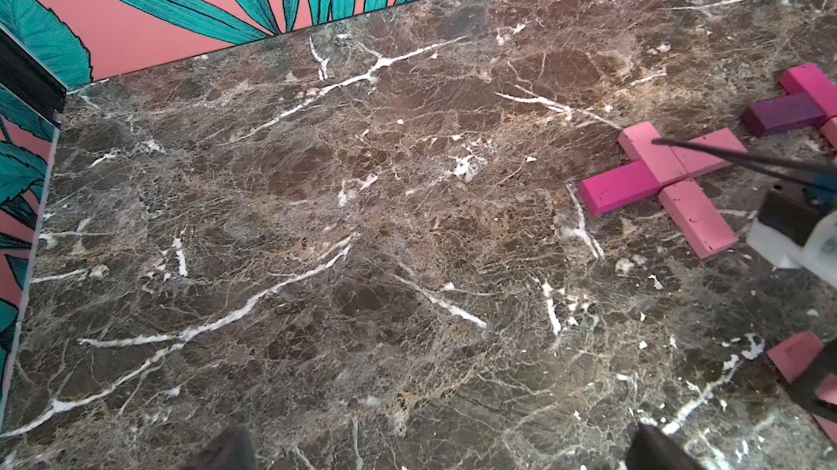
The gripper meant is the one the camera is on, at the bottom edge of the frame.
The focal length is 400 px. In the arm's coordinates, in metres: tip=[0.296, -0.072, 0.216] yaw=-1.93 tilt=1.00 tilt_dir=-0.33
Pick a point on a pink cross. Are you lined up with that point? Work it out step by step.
Pink cross: at (661, 178)
Going straight down, the gripper lands at: (454, 463)
Gap right in the picture ≈ 0.184 m
Gap up in the picture ≈ 0.201 m
Picture right, in the arm's axes = (cos(yaw), sin(yaw)) = (cos(-1.93), sin(-1.93)) = (-0.352, -0.936)
Picture up, in the arm's axes = (-sin(yaw), cos(yaw)) = (0.936, -0.352)
Move = gap right × picture right + gap up × picture up = 0.184 × (-0.352, -0.936) + 0.201 × (0.936, -0.352) = (0.123, -0.243) m
New position = tip + move = (0.296, -0.072) + (0.123, -0.243) = (0.419, -0.315) m
Distance to move = √(0.123² + (-0.243)²) = 0.272 m
Lined up (within 0.02 m)? 0.272 ≥ 0.02, so no
